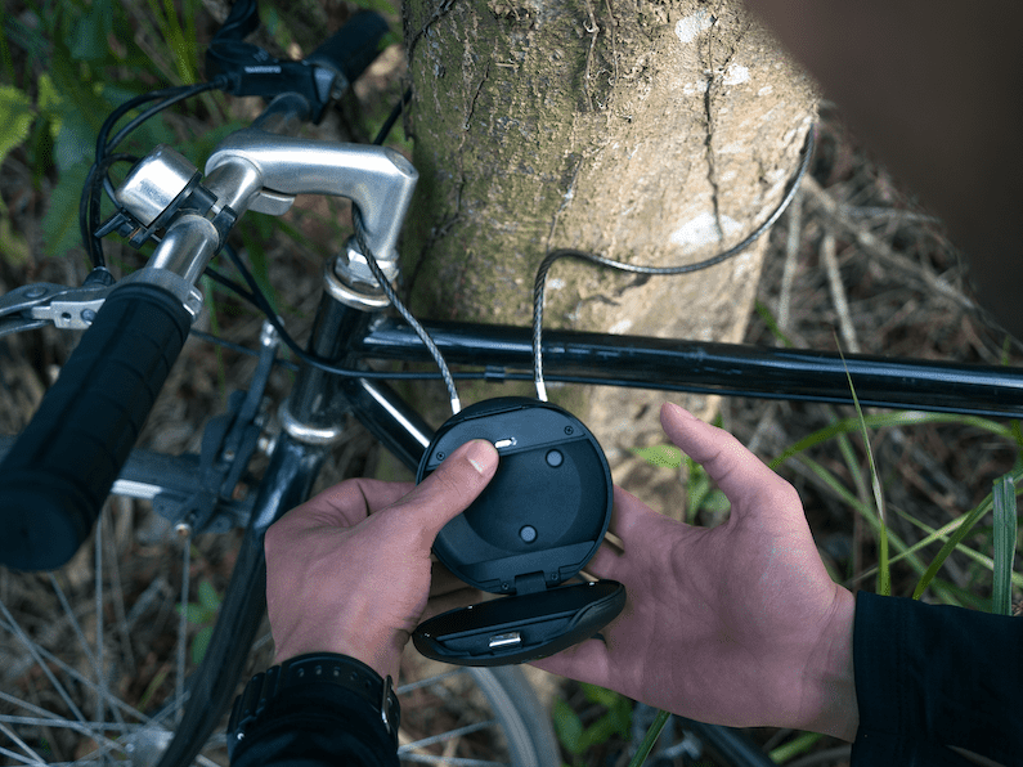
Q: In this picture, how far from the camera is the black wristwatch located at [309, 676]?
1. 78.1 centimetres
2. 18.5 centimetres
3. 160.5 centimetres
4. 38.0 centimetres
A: 4.
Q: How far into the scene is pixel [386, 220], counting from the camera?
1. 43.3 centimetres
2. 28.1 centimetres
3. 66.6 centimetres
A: 1.
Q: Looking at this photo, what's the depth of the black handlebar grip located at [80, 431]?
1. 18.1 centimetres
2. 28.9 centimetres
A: 2.
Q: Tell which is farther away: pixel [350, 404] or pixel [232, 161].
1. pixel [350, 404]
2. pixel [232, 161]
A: 1.
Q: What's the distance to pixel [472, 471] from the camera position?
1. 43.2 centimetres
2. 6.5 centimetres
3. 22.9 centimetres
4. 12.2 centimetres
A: 1.
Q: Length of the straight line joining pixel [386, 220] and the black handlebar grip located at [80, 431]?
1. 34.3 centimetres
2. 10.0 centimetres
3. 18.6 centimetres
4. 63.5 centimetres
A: 3.
